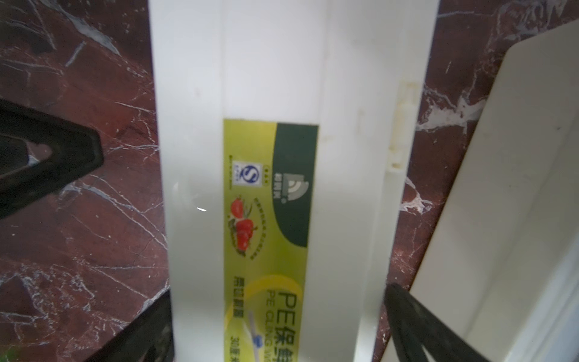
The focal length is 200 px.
Q1. Tell me the gap between the fingertips and the label near (268, 150). Use a full sentence.
A1. The gap between the jaw tips and the label near (268, 150) is about 7 centimetres.

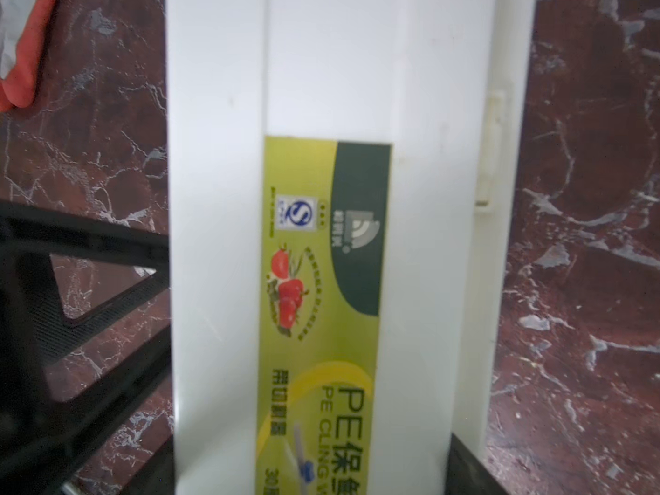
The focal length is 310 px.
Q2. Tell me the gap between the fingertips and the label near (323, 179). Use a full sentence.
A2. The gap between the jaw tips and the label near (323, 179) is about 7 centimetres.

